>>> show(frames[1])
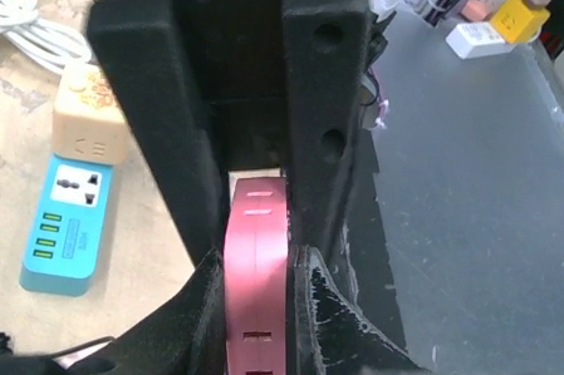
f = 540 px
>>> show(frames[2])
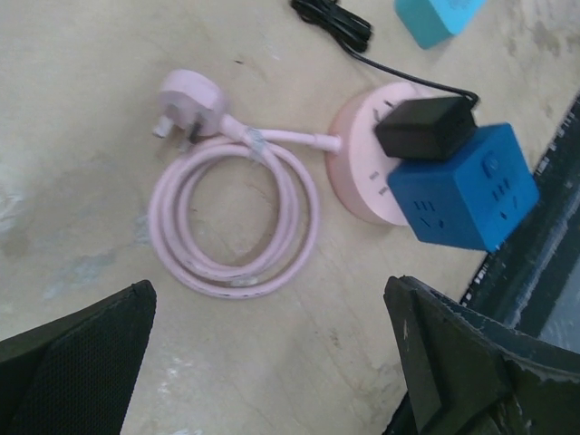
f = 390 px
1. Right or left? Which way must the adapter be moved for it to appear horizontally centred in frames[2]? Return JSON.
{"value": "left"}
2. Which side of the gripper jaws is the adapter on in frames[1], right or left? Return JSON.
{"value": "left"}
